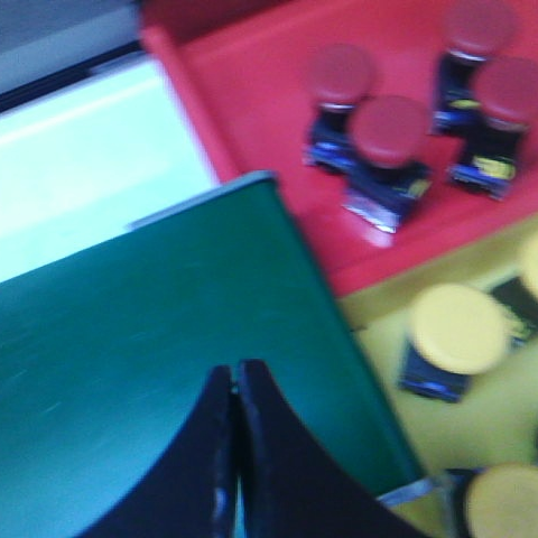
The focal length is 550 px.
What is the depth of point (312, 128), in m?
0.319
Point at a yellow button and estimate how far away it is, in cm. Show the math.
Position in the image: (457, 324)
Opposite edges: (459, 285), (459, 373)
Apparent size = 373 - 285 = 88 px
Physical size ≈ 3.7 cm
Depth = focal length · physical size / apparent size = 550 · 3.7 / 88 = 23.1 cm
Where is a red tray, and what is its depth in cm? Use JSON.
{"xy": [233, 56], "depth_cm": 39.9}
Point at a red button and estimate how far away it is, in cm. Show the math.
Position in the image: (390, 126)
Opposite edges: (354, 119), (423, 142)
Apparent size = √((423 - 354)² + (142 - 119)²) = 73 px
Physical size ≈ 3.5 cm
Depth = focal length · physical size / apparent size = 550 · 3.5 / 73 = 26.4 cm
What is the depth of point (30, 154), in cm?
38.9
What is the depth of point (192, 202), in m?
0.274
